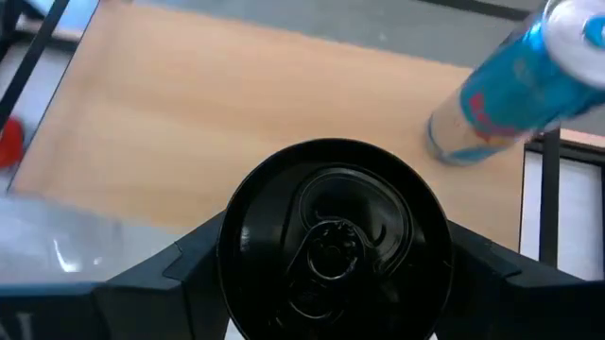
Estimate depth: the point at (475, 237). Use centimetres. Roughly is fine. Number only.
8
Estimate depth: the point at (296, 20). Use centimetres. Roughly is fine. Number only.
133
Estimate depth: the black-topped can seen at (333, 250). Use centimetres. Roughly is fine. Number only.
7
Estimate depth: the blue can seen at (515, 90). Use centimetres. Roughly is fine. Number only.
14
